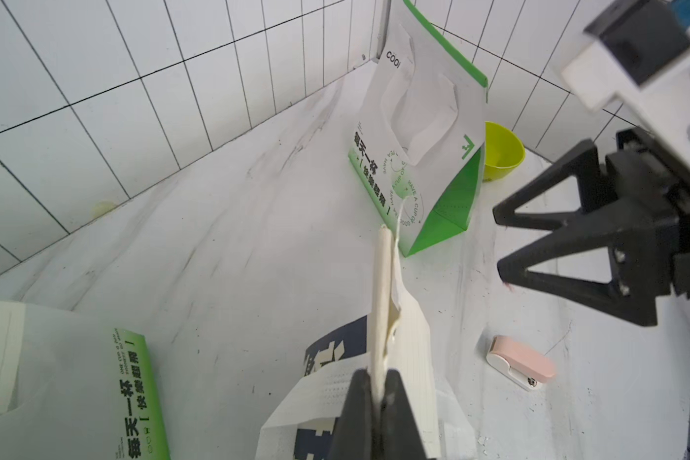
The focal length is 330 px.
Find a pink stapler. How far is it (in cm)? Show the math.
Location: (514, 359)
Opposite edges: (510, 379), (530, 347)
Apparent span = √((530 − 510)² + (379 − 347)²) = 38 px
Actual span ≈ 4.2 cm
Distance from the camera = focal length × actual span / apparent span = 330 × 4.2 / 38 = 36.5 cm
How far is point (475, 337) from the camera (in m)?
0.41
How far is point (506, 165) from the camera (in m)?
0.57
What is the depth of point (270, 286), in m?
0.41
